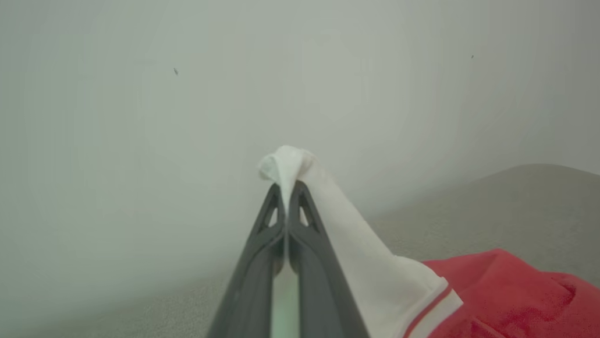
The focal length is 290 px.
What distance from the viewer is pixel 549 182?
520 mm

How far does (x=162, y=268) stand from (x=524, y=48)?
0.886 metres

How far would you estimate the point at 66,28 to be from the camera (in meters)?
0.340

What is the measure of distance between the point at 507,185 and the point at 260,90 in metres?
0.470

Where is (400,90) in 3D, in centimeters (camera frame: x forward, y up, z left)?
(55.7, 15.0, -19.2)

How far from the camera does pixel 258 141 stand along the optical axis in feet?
1.561

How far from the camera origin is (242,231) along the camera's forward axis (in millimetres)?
508

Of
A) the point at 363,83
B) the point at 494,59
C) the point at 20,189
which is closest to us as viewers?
the point at 20,189

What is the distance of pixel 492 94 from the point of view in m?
0.654

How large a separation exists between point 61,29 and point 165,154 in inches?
8.01

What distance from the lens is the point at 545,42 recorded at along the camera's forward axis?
0.678 meters

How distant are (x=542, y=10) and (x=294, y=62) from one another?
61.2 cm

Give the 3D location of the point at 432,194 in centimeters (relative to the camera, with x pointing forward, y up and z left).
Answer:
(66.4, -5.9, -30.5)

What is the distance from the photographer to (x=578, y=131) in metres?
0.822

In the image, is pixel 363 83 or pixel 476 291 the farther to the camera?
pixel 363 83

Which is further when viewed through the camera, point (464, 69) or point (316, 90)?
point (464, 69)

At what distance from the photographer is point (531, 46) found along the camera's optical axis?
0.663 metres
